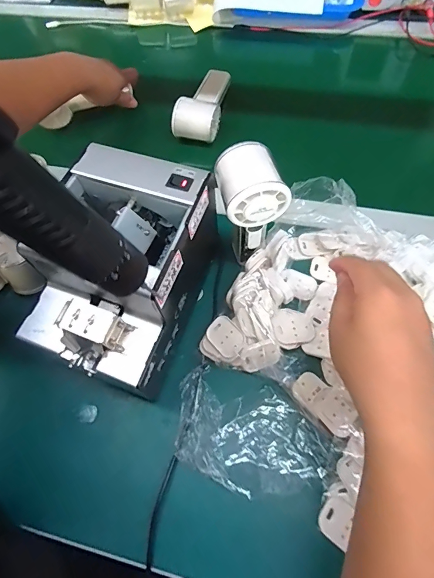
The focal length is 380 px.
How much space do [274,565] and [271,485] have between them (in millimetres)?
52

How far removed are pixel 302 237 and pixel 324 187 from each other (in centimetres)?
7.8

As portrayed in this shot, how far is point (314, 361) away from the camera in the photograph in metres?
0.393

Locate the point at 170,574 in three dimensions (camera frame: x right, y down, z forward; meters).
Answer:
(-0.039, 0.221, 0.337)

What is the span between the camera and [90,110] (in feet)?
1.777

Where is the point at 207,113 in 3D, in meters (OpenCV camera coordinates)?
(-0.014, -0.240, 0.478)

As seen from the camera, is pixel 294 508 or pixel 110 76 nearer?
pixel 294 508

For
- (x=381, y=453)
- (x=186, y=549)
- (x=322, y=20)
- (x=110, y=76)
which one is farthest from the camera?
(x=322, y=20)

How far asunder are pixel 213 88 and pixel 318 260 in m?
0.281

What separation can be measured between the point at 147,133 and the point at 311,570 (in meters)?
0.607

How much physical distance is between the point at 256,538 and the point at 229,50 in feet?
2.252

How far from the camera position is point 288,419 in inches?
14.78

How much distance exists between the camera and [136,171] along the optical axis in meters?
0.320

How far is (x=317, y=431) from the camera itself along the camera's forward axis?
36.9cm

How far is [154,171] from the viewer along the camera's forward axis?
31.8 cm

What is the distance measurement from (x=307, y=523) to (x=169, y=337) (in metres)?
0.185

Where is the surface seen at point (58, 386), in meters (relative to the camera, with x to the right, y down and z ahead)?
(-0.166, 0.098, 0.404)

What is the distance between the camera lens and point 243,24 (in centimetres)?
61.6

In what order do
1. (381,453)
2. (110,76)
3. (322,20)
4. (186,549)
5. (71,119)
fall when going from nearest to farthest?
(381,453) → (186,549) → (110,76) → (71,119) → (322,20)

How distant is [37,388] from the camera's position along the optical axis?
40.4 centimetres

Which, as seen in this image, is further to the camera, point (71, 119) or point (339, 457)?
point (71, 119)

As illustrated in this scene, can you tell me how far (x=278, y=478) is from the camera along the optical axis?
1.179ft
